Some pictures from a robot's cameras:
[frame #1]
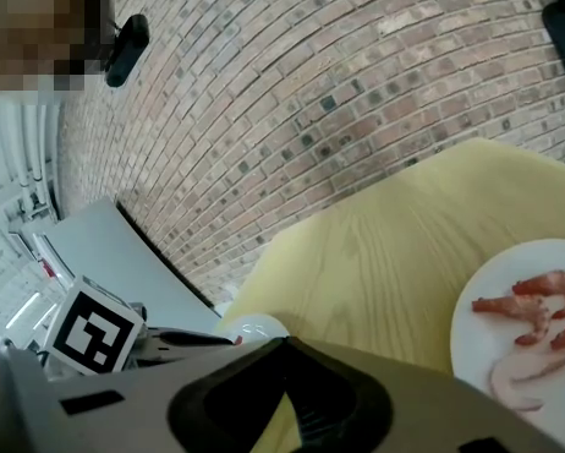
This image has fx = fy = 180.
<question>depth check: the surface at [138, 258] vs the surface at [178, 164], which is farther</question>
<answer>the surface at [138, 258]</answer>
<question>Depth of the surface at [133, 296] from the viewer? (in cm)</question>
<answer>92 centimetres</answer>
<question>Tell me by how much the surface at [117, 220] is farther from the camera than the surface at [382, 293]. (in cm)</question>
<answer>87 centimetres</answer>
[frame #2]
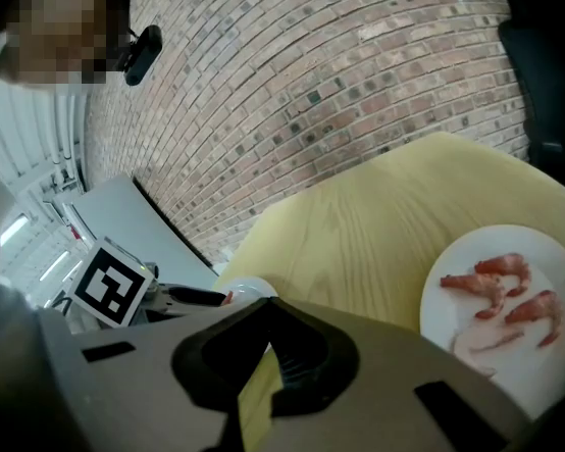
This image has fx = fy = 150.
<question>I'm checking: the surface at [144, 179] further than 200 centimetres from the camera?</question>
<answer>no</answer>
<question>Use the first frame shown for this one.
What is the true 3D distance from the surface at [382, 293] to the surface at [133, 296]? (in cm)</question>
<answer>132 centimetres</answer>
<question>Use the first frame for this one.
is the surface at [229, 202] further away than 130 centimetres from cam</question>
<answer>no</answer>
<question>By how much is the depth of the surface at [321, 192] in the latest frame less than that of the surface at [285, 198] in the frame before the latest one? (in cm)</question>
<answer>34 centimetres</answer>
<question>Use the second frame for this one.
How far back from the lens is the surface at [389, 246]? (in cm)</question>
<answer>16 centimetres</answer>
